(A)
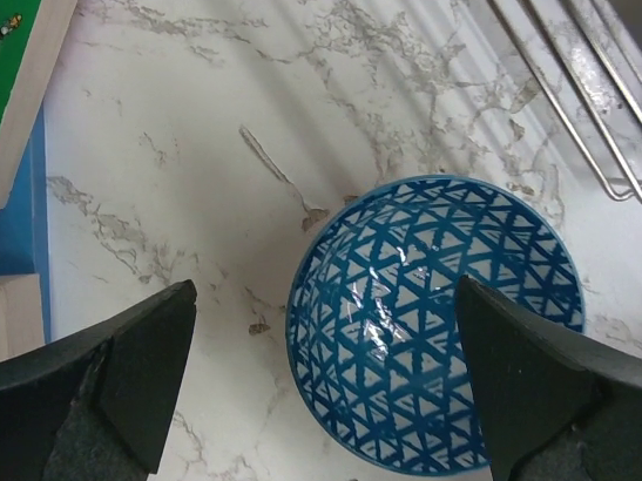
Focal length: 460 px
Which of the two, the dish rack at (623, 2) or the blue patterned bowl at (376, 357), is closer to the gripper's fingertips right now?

The blue patterned bowl

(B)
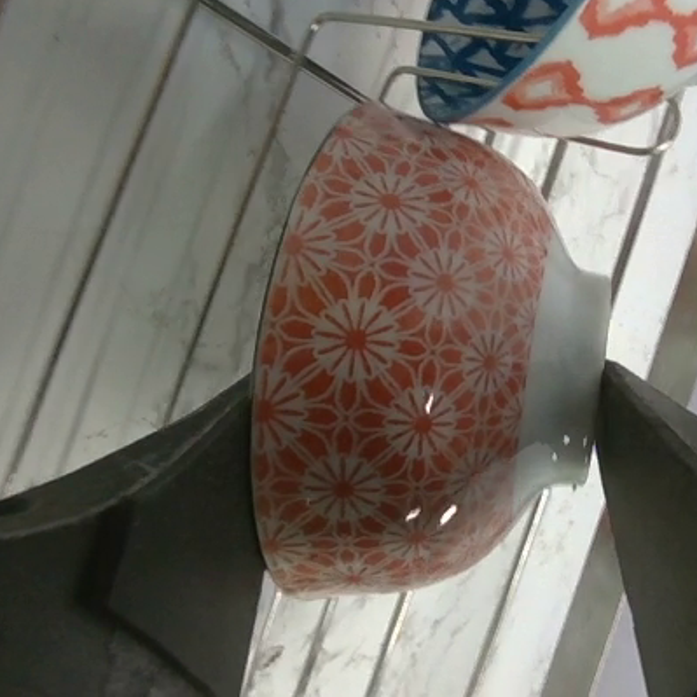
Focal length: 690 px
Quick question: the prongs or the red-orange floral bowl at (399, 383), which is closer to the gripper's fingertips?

The red-orange floral bowl

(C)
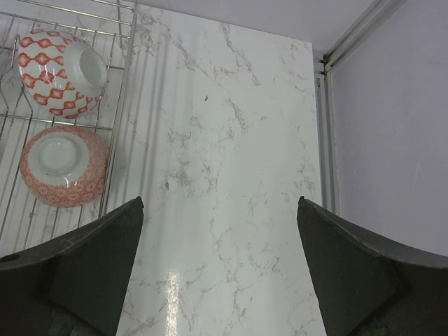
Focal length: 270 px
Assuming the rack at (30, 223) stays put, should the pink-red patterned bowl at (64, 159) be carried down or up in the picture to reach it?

Down

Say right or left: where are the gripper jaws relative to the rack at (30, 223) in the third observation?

Right

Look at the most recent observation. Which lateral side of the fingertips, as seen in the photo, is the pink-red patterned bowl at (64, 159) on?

Left

